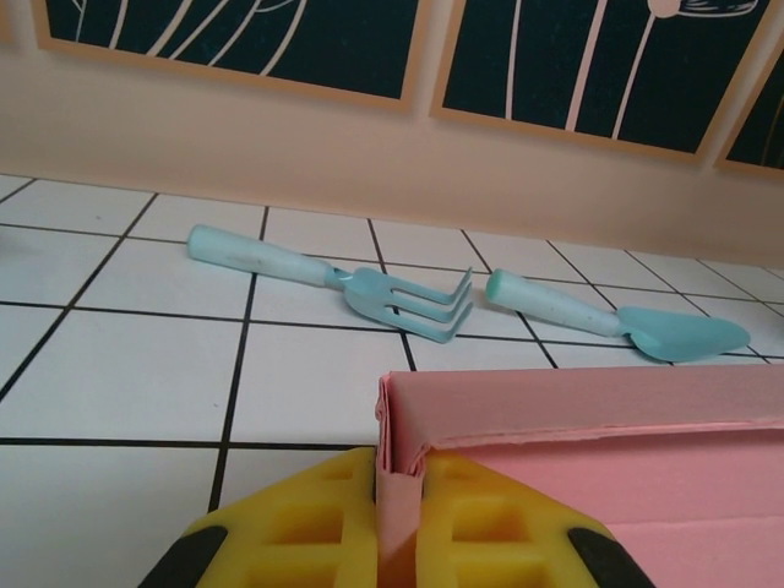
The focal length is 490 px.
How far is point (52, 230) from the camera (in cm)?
34.9
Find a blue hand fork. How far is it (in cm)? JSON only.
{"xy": [390, 300], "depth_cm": 34.5}
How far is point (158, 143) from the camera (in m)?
0.459
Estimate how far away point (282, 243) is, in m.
0.403
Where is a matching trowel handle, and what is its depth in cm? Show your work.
Position in the image: (510, 290)
Endpoints: (487, 282), (623, 333)
Apparent size = sqrt((623 - 487)^2 + (333 - 282)^2) = 145 px
Real size: about 11.1 cm
Depth = focal length * real size / apparent size = 490 * 11.1 / 145 = 37.5 cm
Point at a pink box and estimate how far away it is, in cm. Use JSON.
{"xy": [659, 431], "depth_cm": 7.5}
